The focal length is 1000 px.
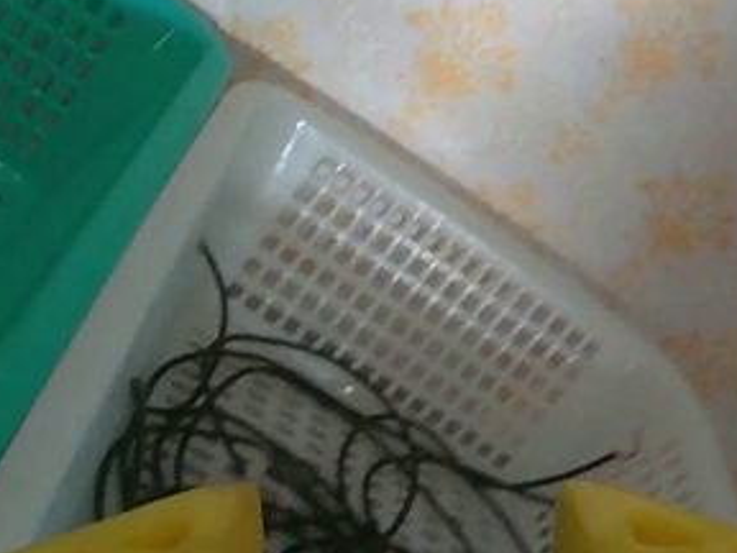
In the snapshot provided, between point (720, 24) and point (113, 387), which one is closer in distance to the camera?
point (113, 387)

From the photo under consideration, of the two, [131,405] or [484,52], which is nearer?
[131,405]

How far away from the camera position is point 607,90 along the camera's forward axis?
45.8 centimetres

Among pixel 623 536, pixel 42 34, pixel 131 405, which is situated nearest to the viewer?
pixel 623 536

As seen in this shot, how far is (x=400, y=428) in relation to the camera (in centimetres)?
47.8

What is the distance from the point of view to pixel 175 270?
0.309 metres

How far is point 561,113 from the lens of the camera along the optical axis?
0.466 meters

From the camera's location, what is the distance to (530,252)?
479 millimetres

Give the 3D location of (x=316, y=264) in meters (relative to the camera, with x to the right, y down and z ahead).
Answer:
(-0.023, -0.006, 0.459)

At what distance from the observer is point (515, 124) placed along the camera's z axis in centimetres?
47.0

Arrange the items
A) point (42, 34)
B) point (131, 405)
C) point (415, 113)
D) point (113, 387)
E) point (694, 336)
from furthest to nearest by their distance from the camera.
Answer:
point (694, 336)
point (415, 113)
point (42, 34)
point (131, 405)
point (113, 387)

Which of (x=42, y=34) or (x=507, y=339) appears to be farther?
(x=507, y=339)

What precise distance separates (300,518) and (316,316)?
0.101 meters

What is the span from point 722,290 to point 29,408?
38.2 centimetres

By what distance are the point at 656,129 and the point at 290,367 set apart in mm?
204

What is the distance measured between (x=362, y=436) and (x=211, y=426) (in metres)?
0.085

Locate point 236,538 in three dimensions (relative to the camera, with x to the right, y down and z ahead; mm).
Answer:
(-10, 21, 83)

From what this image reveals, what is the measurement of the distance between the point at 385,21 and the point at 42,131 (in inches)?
6.33

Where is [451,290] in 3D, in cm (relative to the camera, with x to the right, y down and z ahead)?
(3.9, 0.6, 47.2)

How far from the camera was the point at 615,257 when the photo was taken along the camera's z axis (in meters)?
0.506

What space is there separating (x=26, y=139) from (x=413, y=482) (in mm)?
225

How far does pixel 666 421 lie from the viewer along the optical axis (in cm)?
47.0

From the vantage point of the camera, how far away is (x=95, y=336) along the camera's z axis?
0.849ft
